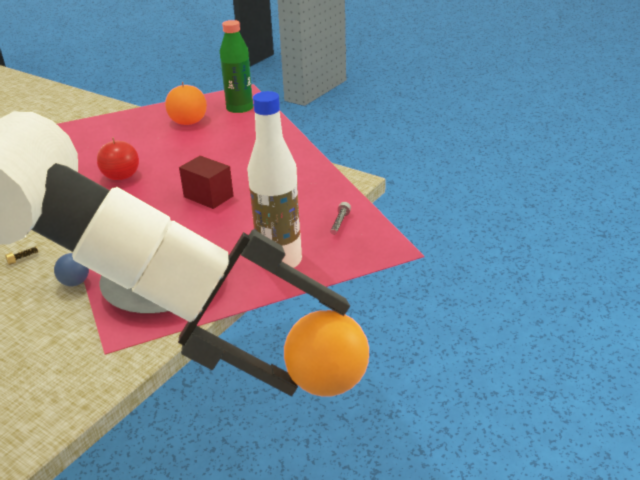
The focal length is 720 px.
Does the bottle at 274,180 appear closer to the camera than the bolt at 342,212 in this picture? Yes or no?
yes
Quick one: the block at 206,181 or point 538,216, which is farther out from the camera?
point 538,216
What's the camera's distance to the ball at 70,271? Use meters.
approximately 0.90 meters
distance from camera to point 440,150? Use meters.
approximately 2.67 meters
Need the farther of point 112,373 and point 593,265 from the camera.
point 593,265
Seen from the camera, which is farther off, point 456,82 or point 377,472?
point 456,82
